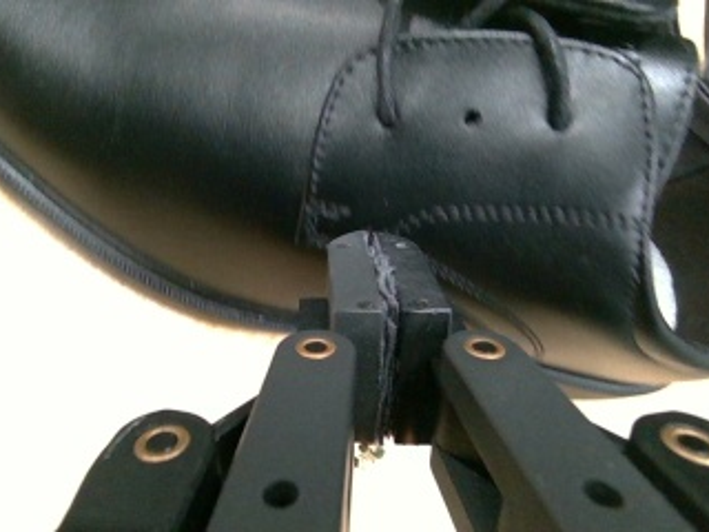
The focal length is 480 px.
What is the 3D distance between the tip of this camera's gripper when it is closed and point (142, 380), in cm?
8.0

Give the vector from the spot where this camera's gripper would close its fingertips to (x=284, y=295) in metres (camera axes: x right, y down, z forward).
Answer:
(-0.022, 0.007, 0.026)

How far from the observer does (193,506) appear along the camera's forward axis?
5.1 cm

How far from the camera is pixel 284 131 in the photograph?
0.326 ft

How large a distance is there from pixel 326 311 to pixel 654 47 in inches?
3.19

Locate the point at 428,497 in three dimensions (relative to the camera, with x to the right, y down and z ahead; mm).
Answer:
(26, 81, 169)

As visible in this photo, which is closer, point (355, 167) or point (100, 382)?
point (355, 167)

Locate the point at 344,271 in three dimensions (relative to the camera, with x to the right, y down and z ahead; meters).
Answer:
(-0.002, 0.001, 0.091)

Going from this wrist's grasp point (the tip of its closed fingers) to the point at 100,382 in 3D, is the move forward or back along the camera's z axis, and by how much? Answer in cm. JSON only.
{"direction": "forward", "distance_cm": 2.6}

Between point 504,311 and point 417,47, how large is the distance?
2.39 inches

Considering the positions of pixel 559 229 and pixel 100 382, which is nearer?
pixel 559 229

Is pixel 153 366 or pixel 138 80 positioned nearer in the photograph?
pixel 138 80

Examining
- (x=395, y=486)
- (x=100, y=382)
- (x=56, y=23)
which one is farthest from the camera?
(x=395, y=486)

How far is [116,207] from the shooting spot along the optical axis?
0.119 metres

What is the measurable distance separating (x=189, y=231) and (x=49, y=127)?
4.2 cm

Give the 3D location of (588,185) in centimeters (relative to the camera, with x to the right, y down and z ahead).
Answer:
(4.6, -1.6, 9.9)

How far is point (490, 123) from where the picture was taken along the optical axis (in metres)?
0.098

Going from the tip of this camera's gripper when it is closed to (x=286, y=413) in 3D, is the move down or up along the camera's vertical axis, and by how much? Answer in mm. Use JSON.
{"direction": "down", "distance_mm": 17}

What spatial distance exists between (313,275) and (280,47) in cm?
5.5

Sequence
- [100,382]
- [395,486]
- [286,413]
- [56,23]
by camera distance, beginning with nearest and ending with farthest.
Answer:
[286,413], [56,23], [100,382], [395,486]

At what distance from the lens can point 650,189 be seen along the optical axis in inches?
3.79

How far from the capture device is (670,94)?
0.095 m

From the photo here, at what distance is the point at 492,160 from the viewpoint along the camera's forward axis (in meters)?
0.099

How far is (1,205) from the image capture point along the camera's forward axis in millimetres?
138

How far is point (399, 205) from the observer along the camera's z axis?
10.3cm

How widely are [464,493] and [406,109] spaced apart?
7.1cm

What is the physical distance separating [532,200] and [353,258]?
1.51 inches
